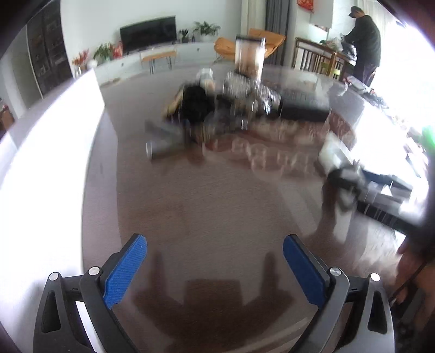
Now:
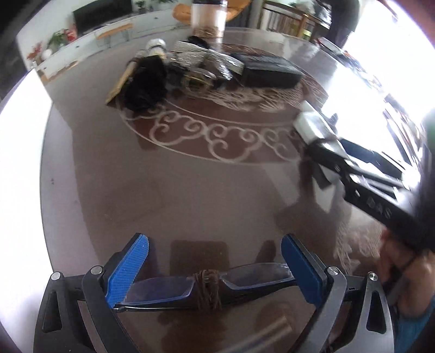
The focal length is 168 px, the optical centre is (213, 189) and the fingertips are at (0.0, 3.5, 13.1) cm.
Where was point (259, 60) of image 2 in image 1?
[294, 98]
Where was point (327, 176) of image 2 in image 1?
[346, 203]
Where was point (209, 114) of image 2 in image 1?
[252, 139]
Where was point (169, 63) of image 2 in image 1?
[219, 93]
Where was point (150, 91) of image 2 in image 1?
[200, 115]
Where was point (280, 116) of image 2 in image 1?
[309, 148]
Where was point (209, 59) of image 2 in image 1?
[253, 95]
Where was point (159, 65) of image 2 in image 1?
[209, 93]
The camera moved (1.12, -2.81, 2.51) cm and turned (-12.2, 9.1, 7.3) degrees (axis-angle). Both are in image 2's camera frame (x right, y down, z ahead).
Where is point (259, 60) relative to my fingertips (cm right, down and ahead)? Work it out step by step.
In image 1: (294, 98)
Lens distortion: too large to triangulate
Estimated depth ≈ 17.4 cm
Right of the camera ≈ 6.3 cm
Down from the camera ≈ -17.8 cm
Offset = (right, down, depth) - fingertips = (6.3, -17.8, 17.4) - (0.0, 3.5, 13.1) = (6.3, -21.3, 4.3) cm
Between the fingers? no
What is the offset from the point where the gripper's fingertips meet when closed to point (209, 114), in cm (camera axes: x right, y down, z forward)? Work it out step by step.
In image 1: (252, 139)
Lens distortion: too large to triangulate
Estimated depth ≈ 16.4 cm
Right of the camera ≈ -0.5 cm
Down from the camera ≈ -7.9 cm
Offset = (right, down, depth) - fingertips = (-0.5, -7.9, 16.4) - (0.0, 3.5, 13.1) = (-0.5, -11.4, 3.3) cm
Between the fingers? no
